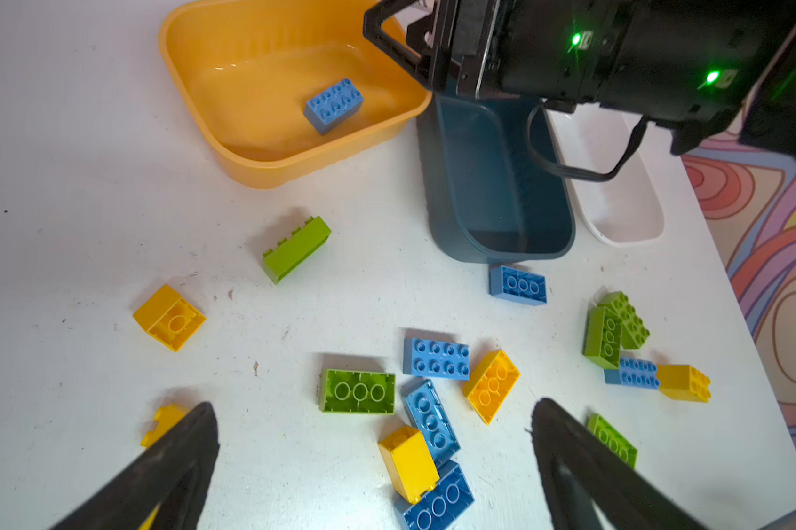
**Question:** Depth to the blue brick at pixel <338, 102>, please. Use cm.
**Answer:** about 35.3 centimeters

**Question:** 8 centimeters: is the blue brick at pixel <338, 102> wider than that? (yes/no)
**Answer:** no

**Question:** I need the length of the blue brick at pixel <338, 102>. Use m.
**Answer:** about 0.066 meters

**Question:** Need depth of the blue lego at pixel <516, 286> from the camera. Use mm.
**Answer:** about 363 millimeters

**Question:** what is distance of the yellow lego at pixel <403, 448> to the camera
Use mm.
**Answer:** about 262 millimeters

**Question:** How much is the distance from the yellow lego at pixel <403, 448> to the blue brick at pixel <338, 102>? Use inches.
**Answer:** about 12.9 inches

